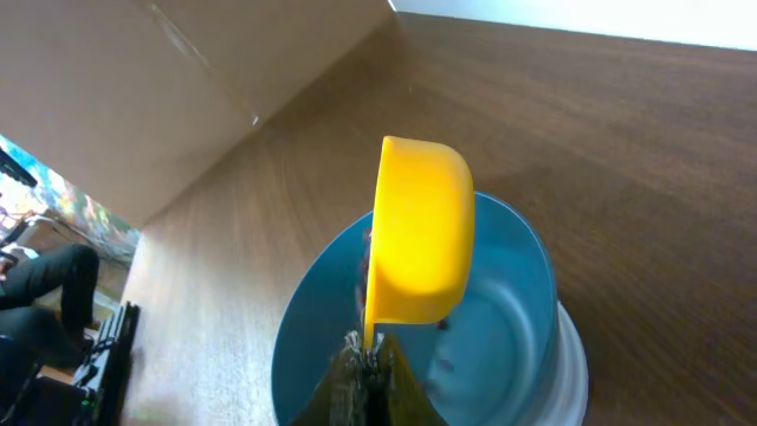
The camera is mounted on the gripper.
How wide is the yellow plastic scoop at (421, 234) where the fingers would close on it? Give it in inches.
Answer:
Roughly 1.0in.
Give the 3D distance separating the teal bowl at (481, 361) and the yellow plastic scoop at (421, 234). Give it in inches.
Answer:
Roughly 6.3in.
Tell me the actual length of the yellow plastic scoop at (421, 234). Give it in inches.
Answer:
Roughly 2.1in.
Say which is more distant from the camera: the yellow plastic scoop at (421, 234) or the teal bowl at (481, 361).
Answer:
The teal bowl.
